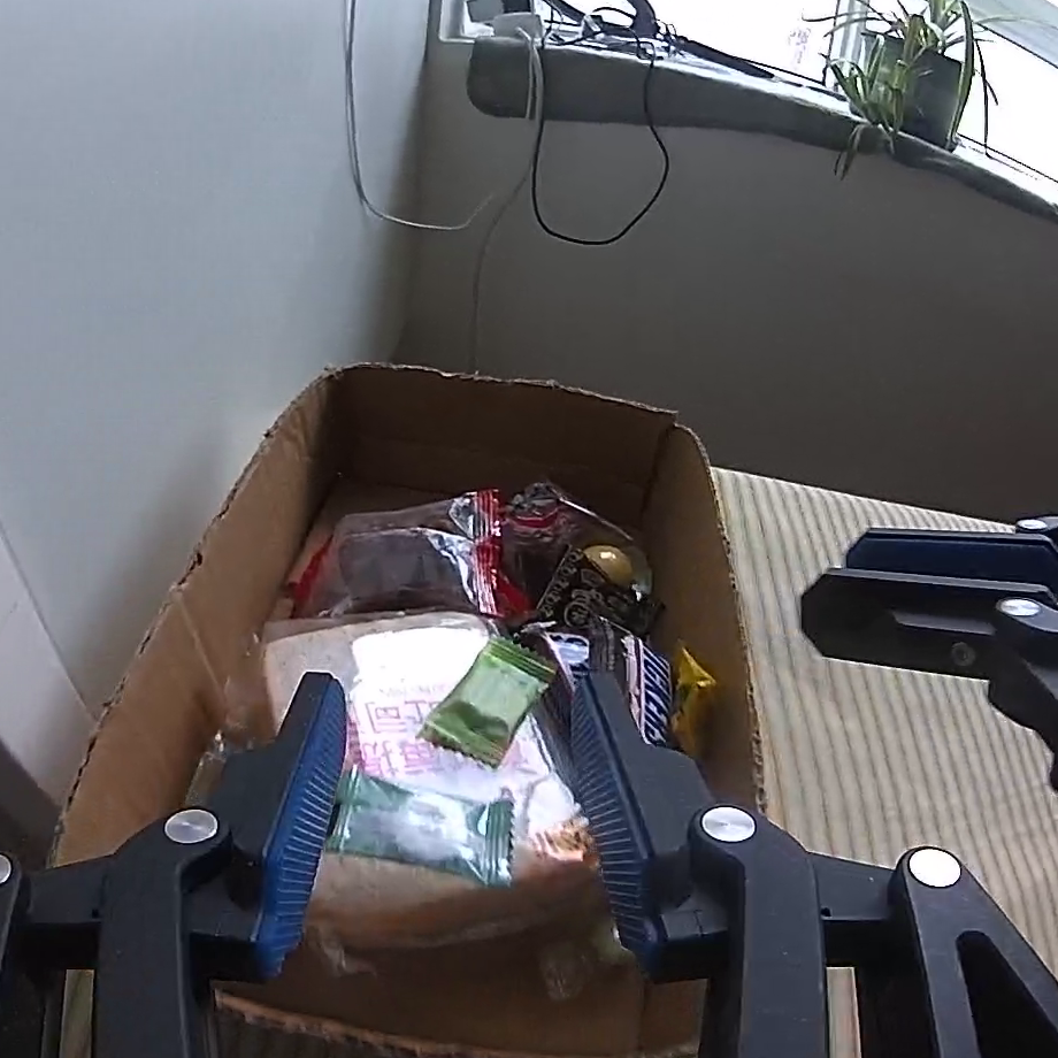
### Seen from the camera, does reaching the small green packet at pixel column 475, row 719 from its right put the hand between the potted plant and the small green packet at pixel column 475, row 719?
yes

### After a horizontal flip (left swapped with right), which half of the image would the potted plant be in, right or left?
left

